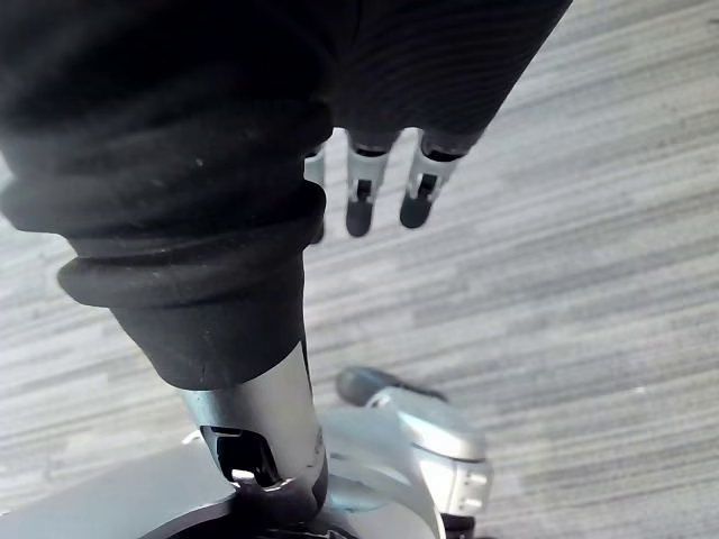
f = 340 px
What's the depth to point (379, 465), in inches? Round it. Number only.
9
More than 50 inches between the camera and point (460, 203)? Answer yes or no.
No
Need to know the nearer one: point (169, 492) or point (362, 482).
point (169, 492)
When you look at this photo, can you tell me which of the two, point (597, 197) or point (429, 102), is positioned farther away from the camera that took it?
point (597, 197)
